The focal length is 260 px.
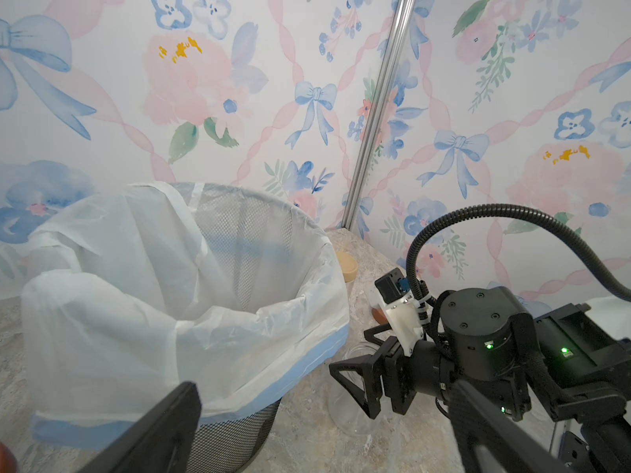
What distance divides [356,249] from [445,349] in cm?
57.5

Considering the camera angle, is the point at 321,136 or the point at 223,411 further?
the point at 321,136

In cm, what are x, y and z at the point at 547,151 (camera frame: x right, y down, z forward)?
(50.9, -17.4, 56.4)

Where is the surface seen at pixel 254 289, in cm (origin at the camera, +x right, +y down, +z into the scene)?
(-8.8, 7.3, 39.0)

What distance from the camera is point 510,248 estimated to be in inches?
25.21

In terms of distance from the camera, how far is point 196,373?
160 millimetres

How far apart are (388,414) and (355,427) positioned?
0.062m

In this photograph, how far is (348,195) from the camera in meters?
0.975

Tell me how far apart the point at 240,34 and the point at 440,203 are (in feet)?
2.062

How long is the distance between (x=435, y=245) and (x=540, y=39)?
492 millimetres

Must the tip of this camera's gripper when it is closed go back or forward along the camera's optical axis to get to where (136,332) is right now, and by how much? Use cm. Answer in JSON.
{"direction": "forward", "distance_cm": 5.8}

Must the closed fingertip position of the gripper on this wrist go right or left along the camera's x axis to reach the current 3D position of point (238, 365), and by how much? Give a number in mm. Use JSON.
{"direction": "left", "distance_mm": 53}

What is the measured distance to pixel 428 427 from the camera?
40.8 centimetres

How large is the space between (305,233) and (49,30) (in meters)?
0.457

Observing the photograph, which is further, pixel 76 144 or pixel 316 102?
pixel 316 102

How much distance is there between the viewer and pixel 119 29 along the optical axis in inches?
17.05

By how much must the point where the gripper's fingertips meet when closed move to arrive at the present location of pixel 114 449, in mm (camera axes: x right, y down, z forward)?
(-51, -5, -31)

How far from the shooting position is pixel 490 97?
2.067ft

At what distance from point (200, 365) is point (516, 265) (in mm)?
741

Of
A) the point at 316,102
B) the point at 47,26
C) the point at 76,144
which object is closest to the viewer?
the point at 47,26

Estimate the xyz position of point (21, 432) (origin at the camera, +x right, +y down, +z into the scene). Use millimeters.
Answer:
(-343, 215, 318)

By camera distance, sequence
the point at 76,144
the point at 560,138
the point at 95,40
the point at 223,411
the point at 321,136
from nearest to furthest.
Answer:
the point at 223,411 → the point at 95,40 → the point at 76,144 → the point at 560,138 → the point at 321,136

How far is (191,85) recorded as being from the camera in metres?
0.525

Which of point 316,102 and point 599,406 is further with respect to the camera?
point 316,102

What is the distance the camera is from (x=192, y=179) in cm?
60.1

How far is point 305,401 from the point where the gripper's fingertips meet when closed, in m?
0.366

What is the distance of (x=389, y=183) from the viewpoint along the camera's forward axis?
877mm
